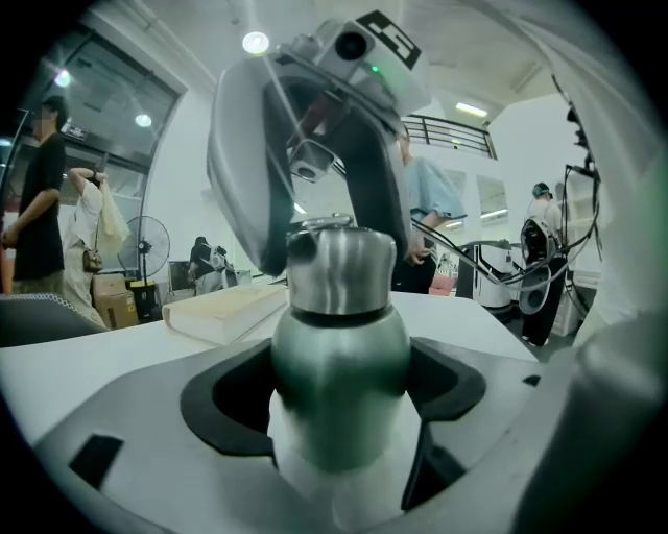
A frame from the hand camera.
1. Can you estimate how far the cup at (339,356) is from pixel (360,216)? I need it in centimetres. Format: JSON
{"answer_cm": 8.3}
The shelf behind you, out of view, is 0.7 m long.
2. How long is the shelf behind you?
0.7 m
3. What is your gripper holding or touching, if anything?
a metal bottle
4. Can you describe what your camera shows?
A green and silver metal bottle stands between gray gripper parts at a white table with a book on it, while several people and a standing fan are in the bright room behind.
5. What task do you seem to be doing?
grasping something on a table
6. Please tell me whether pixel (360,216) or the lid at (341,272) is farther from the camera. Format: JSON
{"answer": "pixel (360,216)"}
